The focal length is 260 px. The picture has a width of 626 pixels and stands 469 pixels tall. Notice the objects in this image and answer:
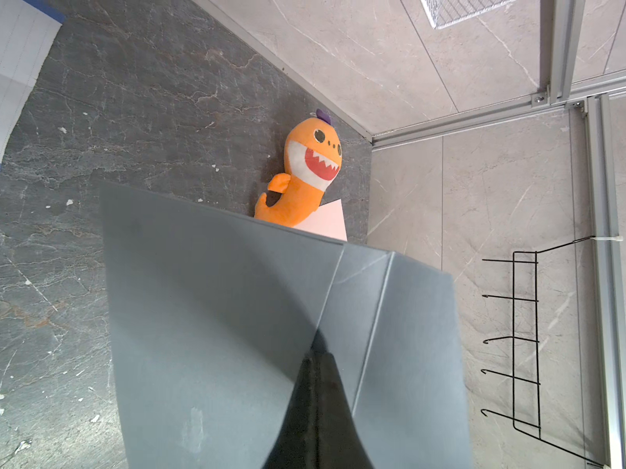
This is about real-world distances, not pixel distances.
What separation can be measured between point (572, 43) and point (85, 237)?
0.720 metres

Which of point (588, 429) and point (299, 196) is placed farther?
point (588, 429)

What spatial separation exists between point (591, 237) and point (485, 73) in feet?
1.187

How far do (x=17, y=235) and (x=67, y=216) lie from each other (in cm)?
3.8

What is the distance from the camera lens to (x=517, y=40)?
1.412ft

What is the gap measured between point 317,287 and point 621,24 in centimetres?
64.5

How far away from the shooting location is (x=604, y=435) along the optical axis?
47.2cm

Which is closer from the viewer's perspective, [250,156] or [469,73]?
[250,156]

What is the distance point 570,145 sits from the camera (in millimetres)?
536

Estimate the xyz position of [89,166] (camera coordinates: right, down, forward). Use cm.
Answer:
(-24.3, -6.9, 28.7)

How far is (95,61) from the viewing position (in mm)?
288

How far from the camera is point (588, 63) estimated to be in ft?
1.515

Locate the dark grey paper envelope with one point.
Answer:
[226,324]

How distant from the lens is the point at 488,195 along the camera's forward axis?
24.71 inches

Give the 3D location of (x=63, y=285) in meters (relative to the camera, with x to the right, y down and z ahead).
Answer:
(-0.254, 0.048, 0.274)

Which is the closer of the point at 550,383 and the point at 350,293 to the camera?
the point at 350,293

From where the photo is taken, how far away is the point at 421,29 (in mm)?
423

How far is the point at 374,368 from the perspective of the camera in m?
0.095
